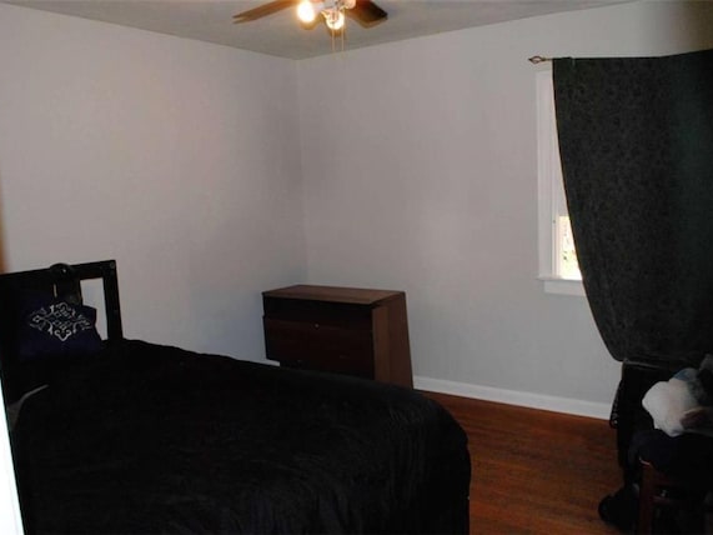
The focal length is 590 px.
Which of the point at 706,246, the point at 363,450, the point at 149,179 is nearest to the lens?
the point at 363,450

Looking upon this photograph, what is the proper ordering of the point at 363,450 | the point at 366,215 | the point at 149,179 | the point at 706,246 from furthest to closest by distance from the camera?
1. the point at 366,215
2. the point at 149,179
3. the point at 706,246
4. the point at 363,450

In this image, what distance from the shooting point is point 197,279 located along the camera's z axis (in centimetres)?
359

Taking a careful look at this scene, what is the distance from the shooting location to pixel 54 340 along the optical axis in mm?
2571

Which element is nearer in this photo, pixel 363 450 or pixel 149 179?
pixel 363 450

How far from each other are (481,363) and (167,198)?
2.16 meters

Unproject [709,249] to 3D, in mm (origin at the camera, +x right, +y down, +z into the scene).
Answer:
(1655, -85, 2721)

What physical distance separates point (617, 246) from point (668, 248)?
9.5 inches

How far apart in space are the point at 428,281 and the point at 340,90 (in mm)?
1440

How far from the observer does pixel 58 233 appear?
2.93 m

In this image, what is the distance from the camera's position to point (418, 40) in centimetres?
364

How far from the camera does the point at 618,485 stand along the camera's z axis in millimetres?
2483

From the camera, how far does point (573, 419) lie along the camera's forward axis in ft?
11.0

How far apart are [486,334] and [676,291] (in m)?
1.15

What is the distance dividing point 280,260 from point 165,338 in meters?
1.04

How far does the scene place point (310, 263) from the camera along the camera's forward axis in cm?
438

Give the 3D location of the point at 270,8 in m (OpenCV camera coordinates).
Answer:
(-0.35, -1.06, 2.42)

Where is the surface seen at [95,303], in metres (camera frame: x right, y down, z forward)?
(-1.36, 0.19, 3.10)

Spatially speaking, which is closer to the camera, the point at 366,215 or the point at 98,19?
the point at 98,19

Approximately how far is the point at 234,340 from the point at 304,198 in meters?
1.16

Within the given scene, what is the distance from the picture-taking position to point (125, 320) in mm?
3208

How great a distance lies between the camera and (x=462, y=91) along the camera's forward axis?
354 cm

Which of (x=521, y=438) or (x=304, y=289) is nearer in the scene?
(x=521, y=438)
